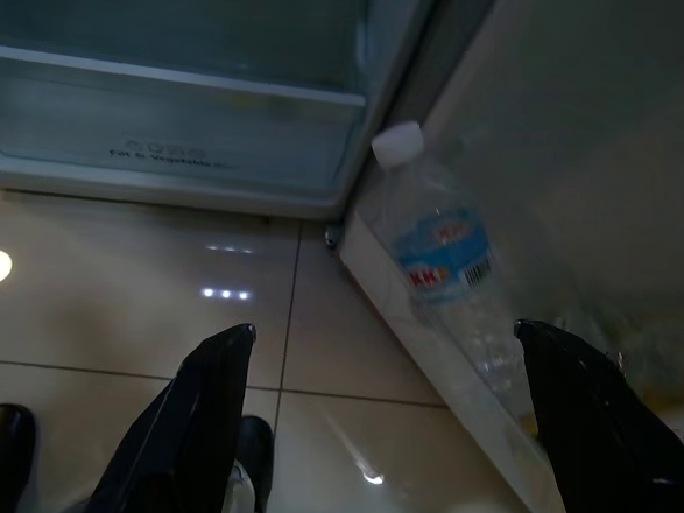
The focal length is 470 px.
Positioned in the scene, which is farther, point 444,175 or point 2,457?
point 2,457

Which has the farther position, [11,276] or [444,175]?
[11,276]

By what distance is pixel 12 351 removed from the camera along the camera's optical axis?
2.121 feet

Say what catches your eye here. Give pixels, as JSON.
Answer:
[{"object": "water bottle", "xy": [443, 262]}]

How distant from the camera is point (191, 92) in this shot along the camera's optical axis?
47.4 centimetres

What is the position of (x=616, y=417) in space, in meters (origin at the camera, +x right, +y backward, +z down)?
(0.044, -0.075, 0.026)

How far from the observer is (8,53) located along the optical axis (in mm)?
433

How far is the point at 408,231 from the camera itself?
0.986 ft

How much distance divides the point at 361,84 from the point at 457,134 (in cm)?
20.5

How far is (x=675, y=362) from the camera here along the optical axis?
0.865ft

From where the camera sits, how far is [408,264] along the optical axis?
29.5 centimetres

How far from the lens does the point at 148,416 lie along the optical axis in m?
0.077

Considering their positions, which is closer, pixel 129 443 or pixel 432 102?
pixel 129 443

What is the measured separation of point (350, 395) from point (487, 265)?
1.491 feet

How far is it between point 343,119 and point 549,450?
0.461 metres

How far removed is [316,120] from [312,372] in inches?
14.42

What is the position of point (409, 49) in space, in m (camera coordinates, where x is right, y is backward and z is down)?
(0.055, -0.379, -0.169)

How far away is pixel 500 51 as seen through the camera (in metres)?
0.255
